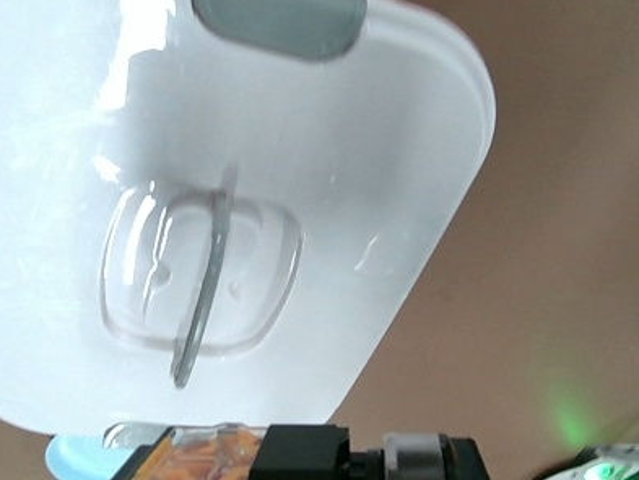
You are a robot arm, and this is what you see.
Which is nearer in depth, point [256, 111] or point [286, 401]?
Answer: point [256, 111]
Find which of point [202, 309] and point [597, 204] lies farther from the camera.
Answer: point [597, 204]
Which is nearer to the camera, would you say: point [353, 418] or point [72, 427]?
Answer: point [72, 427]
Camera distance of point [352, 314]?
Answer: about 36.8cm
